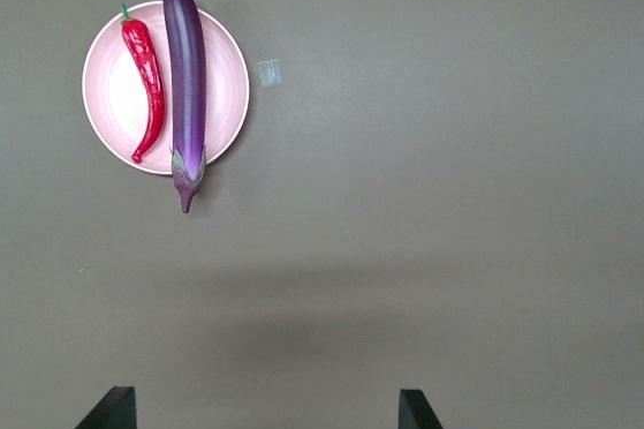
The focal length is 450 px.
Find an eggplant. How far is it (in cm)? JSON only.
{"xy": [184, 32], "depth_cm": 47.6}
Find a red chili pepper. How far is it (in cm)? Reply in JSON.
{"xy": [136, 34], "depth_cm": 50.2}
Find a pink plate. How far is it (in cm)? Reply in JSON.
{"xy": [115, 102], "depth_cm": 53.9}
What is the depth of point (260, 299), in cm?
58.1
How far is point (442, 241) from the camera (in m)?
0.563
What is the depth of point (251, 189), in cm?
56.1
